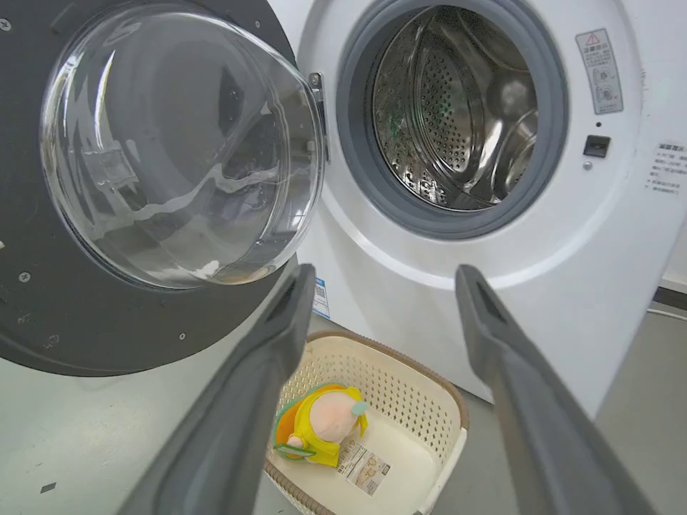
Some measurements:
### How much farther off is the surface at (386, 405) than the surface at (630, 294)? A rough figure will do. Tell me briefly.
Around 24 cm deeper.

### Is distance camera to the surface at (474, 252) smaller than 30 cm? True or false?
False

### Of the surface at (564, 202) and the surface at (365, 190), is the latter farther from the camera? True or false?
True

### What is the depth value of the surface at (323, 401)? A rough figure will do. Tell me briefly.
The depth is 52 cm.

### What depth does the camera see the surface at (578, 272) at? A rough figure will do. Tell me briefly.
The surface at (578, 272) sits about 40 cm away.

